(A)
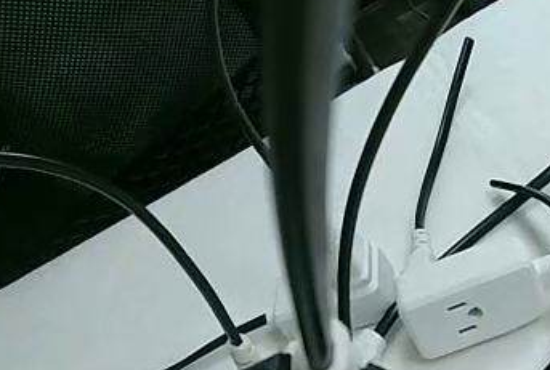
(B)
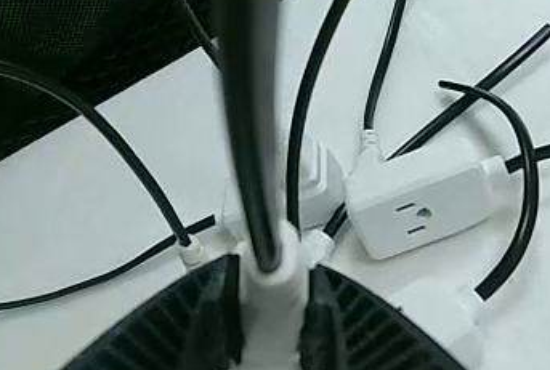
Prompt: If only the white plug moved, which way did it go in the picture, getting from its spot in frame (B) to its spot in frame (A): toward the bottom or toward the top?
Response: Toward the bottom

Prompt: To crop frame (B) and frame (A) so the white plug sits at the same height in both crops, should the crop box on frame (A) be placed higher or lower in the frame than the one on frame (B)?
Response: Lower

